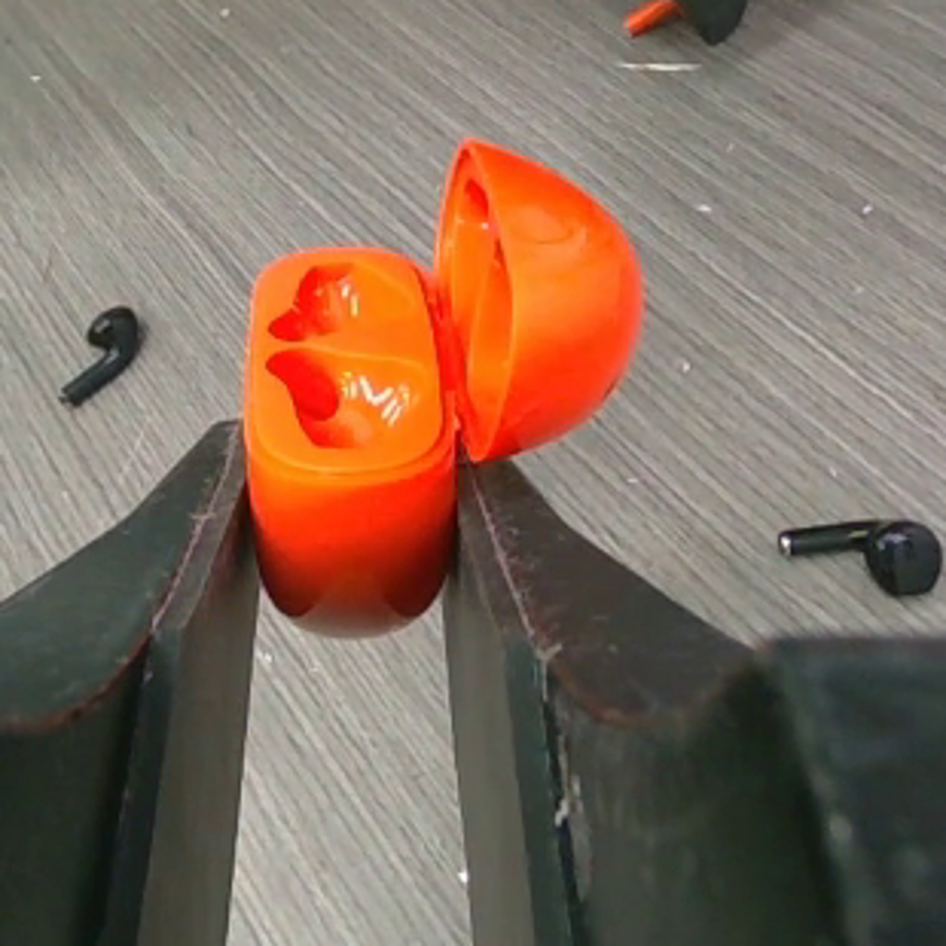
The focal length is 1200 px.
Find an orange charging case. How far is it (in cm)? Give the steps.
Pixel: (389, 364)
Edges: (258, 542), (566, 180)
Span in pixels = sqrt((566 - 258)^2 + (542 - 180)^2) = 475 px
Actual span ≈ 4.7 cm
Depth = focal length * actual span / span in pixels = 1200 * 4.7 / 475 = 11.9 cm
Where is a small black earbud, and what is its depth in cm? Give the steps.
Pixel: (117, 334)
Edges: (81, 403), (128, 308)
Span in pixels = sqrt((128 - 81)^2 + (403 - 308)^2) = 106 px
Actual span ≈ 3.0 cm
Depth = focal length * actual span / span in pixels = 1200 * 3.0 / 106 = 34.0 cm
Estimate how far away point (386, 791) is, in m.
0.253
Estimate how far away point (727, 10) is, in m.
0.359
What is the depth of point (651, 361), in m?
0.305
